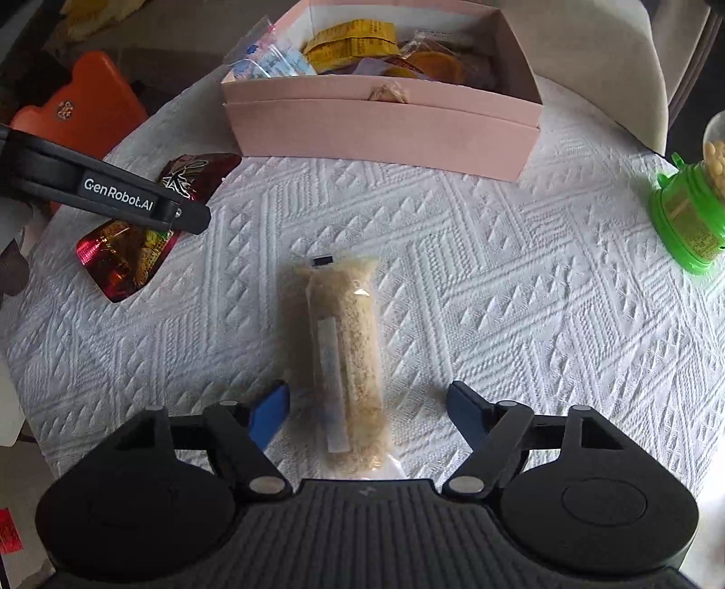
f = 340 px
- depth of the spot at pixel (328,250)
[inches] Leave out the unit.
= 7.3
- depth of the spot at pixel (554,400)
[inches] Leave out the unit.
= 5.9
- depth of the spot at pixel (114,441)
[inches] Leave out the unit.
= 2.4
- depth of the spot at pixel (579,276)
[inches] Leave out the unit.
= 7.0
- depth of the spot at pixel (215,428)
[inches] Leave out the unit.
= 3.0
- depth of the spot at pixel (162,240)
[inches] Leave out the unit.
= 7.0
